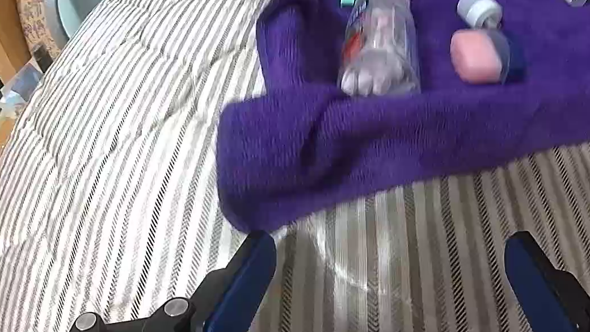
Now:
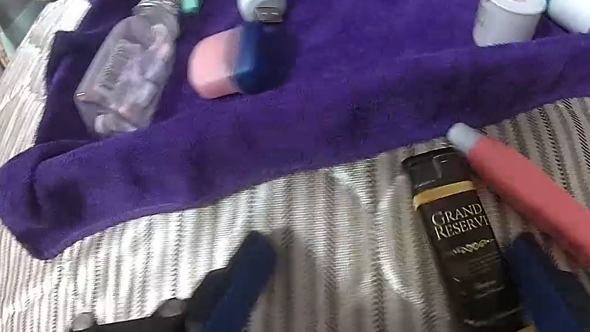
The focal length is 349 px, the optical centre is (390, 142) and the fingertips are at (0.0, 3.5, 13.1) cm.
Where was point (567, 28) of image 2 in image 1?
out of view
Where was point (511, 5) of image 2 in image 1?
out of view
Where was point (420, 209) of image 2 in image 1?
out of view
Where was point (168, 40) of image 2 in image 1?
[408, 23]
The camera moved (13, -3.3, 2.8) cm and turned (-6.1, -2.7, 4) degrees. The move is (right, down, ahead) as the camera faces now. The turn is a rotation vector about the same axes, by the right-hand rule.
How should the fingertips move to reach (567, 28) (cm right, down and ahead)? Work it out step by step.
Match in image 1: out of view, so can't triangulate
Depth ~ 16.5 cm
Right of the camera ~ 9.6 cm
Down from the camera ~ -6.2 cm
From the fingertips = (right, down, depth) - fingertips = (9.6, -6.2, 16.5) - (0.0, 3.5, 13.1) = (9.6, -9.7, 3.4) cm
Between the fingers? no
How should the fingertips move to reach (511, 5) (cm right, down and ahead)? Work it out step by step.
Match in image 1: out of view, so can't triangulate
Depth ~ 13.6 cm
Right of the camera ~ 5.2 cm
Down from the camera ~ -5.9 cm
From the fingertips = (right, down, depth) - fingertips = (5.2, -5.9, 13.6) - (0.0, 3.5, 13.1) = (5.2, -9.4, 0.5) cm
Between the fingers? no
